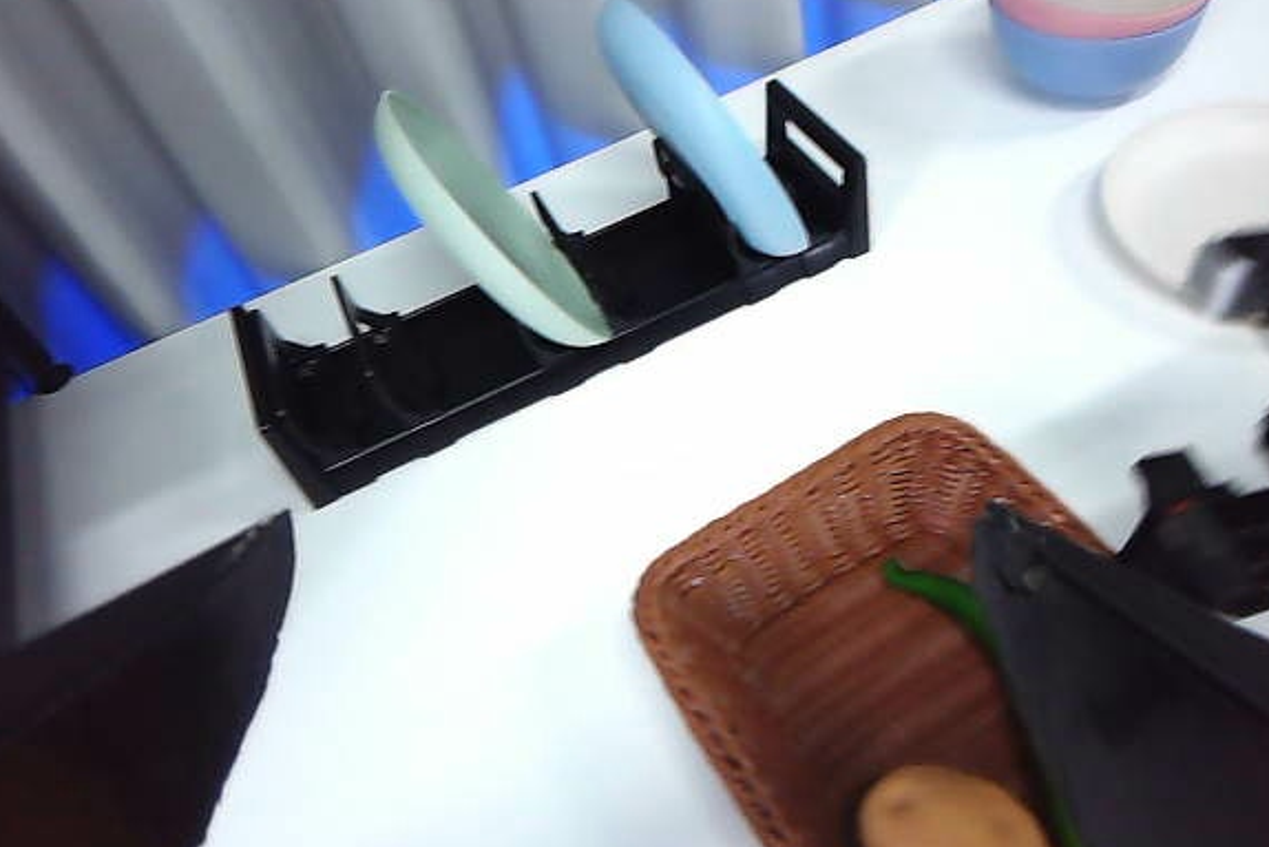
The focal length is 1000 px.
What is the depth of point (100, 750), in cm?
9.0
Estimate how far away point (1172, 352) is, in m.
0.603
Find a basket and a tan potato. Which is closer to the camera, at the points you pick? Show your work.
Basket: pixel (814, 680), depth ~ 49.7 cm
Tan potato: pixel (927, 814), depth ~ 38.5 cm
Depths: 38.5 < 49.7
Closer to the camera: tan potato
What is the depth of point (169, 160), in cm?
70.7
